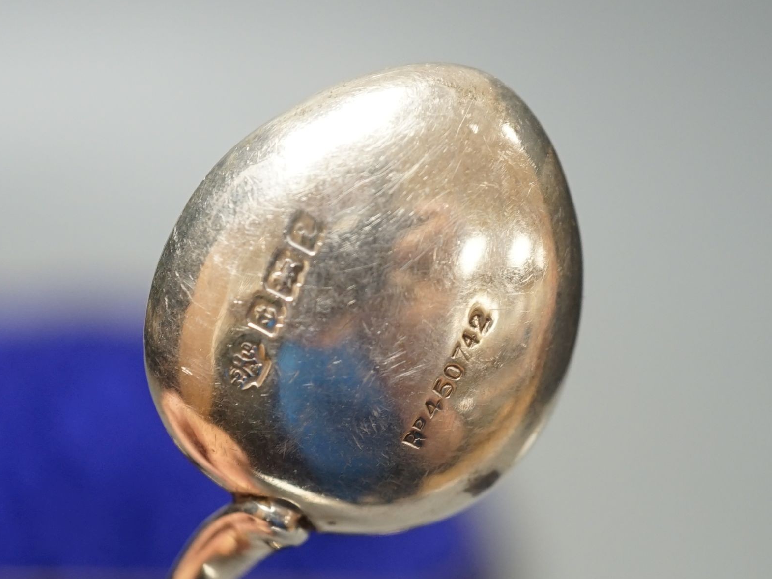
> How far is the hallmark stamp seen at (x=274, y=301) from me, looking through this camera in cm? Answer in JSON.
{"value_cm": 12.3}
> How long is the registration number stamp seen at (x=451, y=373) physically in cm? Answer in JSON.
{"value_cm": 1.0}
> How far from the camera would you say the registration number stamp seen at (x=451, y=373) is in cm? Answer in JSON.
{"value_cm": 12.4}
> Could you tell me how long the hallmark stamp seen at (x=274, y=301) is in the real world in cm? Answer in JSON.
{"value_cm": 1.2}
